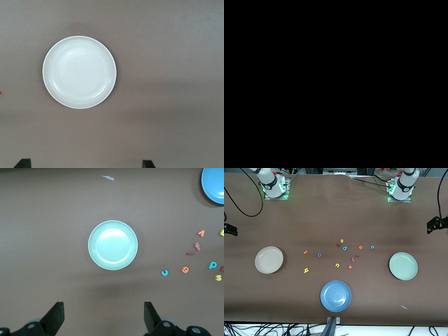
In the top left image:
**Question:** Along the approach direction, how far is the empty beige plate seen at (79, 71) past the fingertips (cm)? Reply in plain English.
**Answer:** Looking down the gripper's axis, the fingertips are behind the empty beige plate seen at (79, 71) by 37.6 cm.

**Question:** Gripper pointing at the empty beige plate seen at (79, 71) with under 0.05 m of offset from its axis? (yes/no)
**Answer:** No

